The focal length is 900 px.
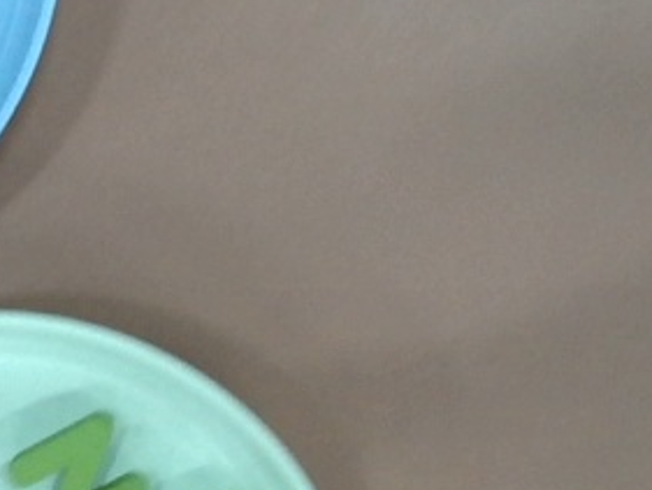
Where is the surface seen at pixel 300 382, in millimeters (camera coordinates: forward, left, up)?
(270, 8, -41)

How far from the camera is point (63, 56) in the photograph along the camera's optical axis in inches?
9.84

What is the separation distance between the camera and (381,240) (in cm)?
26.9

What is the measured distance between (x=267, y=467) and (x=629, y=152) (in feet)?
0.459

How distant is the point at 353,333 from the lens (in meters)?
0.271

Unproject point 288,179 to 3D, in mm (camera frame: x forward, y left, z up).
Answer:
(263, 11, 19)

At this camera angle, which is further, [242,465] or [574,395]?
[574,395]

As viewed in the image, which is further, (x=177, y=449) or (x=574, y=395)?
(x=574, y=395)

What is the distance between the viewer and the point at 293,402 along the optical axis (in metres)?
0.271

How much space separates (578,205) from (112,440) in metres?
0.153

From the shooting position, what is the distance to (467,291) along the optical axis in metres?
0.274

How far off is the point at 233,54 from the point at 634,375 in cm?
15.4

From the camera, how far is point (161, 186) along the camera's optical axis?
258 mm

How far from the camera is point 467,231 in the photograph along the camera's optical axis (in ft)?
0.892

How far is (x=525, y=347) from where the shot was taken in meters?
0.278

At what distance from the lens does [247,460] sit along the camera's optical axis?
250 mm

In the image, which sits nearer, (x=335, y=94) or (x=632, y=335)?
(x=335, y=94)

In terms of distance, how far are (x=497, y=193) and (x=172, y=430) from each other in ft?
0.384

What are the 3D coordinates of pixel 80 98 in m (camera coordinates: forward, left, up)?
(0.252, 0.071, 0.042)

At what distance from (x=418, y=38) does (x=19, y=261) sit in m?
0.133

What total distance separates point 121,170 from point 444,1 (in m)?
0.105
